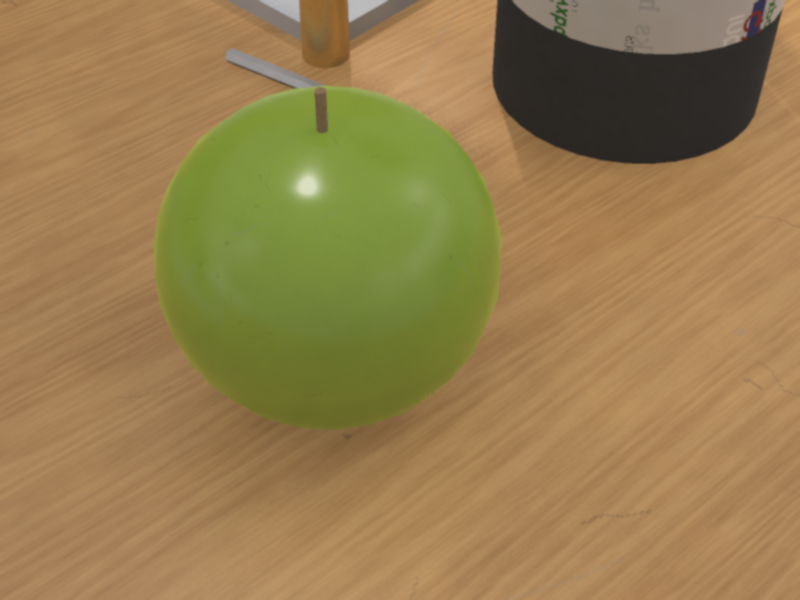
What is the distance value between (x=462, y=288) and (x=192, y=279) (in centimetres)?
5.8

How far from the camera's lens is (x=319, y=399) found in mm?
262

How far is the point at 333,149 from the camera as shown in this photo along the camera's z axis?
25.7 centimetres

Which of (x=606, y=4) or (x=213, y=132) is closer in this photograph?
(x=213, y=132)

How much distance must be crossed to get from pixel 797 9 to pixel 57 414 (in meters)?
0.30

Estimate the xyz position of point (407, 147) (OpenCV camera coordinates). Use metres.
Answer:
(0.002, -0.033, 0.262)

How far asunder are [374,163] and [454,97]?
148 mm

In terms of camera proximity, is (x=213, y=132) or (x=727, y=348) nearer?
(x=213, y=132)

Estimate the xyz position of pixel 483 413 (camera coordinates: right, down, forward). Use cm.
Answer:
(2.1, 2.8, 30.3)

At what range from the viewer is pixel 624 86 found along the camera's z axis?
354mm

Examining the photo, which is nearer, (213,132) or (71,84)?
(213,132)

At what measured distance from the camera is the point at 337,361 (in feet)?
0.83

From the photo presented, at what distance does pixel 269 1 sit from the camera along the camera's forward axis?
42.4cm

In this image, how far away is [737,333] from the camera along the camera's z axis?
0.32 meters

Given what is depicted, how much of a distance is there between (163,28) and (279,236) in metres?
0.20

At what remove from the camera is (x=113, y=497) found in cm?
28.5

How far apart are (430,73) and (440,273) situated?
0.544 ft

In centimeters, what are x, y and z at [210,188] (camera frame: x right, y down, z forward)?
(-4.0, -2.4, 25.8)

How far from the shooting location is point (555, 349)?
1.044 ft

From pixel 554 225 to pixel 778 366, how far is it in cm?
7.6

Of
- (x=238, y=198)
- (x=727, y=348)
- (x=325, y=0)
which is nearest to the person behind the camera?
(x=238, y=198)

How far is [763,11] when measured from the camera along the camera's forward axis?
1.140 feet

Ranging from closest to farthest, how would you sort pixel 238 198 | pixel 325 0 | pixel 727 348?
pixel 238 198, pixel 727 348, pixel 325 0
